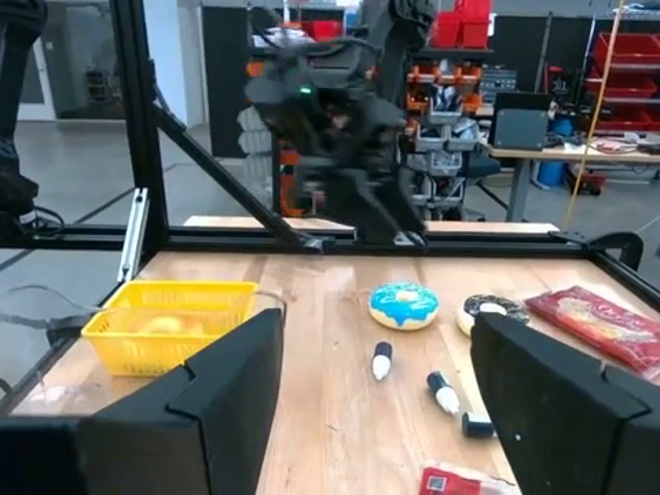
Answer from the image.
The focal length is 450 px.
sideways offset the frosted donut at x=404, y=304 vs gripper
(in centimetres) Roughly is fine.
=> right by 8
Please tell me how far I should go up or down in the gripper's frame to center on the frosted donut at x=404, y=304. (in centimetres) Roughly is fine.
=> down by 19
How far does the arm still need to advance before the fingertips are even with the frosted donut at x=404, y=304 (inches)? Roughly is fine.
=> 15
